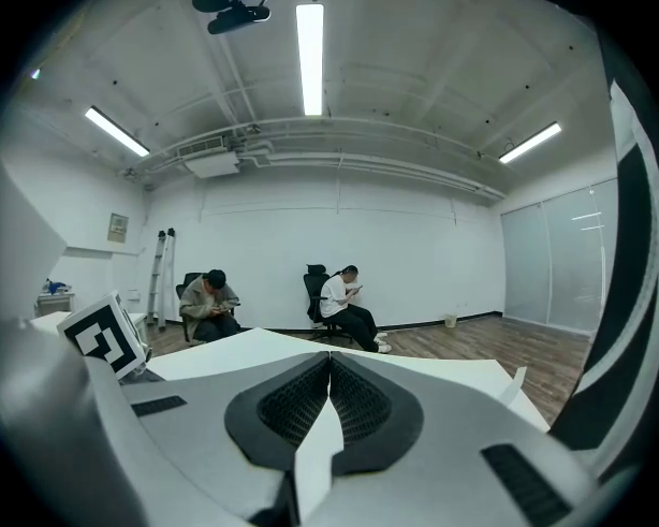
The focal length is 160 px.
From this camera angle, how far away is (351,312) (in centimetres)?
212.3

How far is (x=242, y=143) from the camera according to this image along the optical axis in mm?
2093

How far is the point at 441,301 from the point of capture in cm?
277.4

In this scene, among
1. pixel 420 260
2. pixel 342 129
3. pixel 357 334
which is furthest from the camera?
pixel 420 260

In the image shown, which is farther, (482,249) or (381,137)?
(482,249)

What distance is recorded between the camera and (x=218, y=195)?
2598mm

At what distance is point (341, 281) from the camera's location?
213.5 cm

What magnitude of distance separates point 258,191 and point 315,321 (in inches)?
94.46

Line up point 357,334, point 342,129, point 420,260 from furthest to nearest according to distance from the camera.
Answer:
point 420,260
point 342,129
point 357,334

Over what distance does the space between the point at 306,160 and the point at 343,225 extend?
3.984 feet

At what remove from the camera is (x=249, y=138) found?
2096 mm

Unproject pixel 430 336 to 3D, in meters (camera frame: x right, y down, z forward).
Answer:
(1.664, 1.186, 2.254)

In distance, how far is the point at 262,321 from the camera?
2.505 meters

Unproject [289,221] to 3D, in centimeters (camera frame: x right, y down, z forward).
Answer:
(-67.6, -70.6, 265.3)

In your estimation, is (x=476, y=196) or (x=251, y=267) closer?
(x=251, y=267)

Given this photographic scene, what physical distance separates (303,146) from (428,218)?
8.898 ft

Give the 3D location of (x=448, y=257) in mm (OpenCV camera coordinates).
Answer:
(2385, -149, 2839)

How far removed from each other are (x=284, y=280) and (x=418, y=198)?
9.755 ft

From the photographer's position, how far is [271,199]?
2.659 meters

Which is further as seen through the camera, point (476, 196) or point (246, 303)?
point (476, 196)

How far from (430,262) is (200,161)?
439.2cm

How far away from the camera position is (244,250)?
8.408ft

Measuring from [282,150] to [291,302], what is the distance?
2595mm
